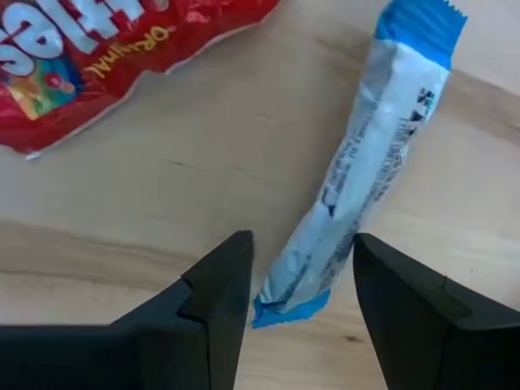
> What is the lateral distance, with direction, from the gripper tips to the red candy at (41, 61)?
Estimate: 0.058 m to the left.
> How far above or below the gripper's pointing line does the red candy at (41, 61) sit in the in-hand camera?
Approximately 0.056 m up.
